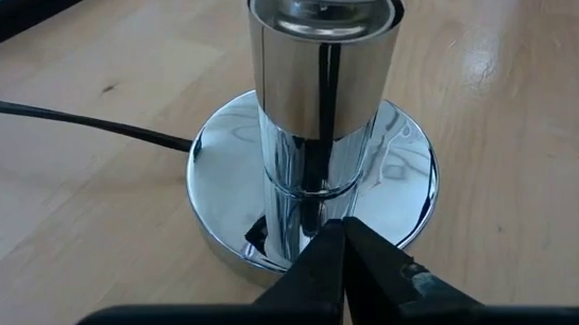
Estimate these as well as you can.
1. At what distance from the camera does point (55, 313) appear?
11.4 centimeters
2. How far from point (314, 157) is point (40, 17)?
23.1 centimeters
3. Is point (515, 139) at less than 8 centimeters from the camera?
no
